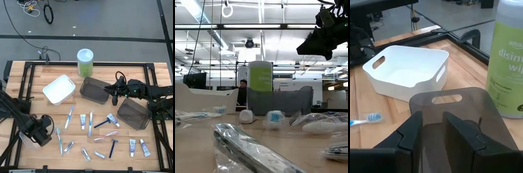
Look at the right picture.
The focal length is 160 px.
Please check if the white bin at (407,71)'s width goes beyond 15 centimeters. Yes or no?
Yes.

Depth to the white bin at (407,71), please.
50 centimeters.

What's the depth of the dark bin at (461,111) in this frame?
32 centimeters.

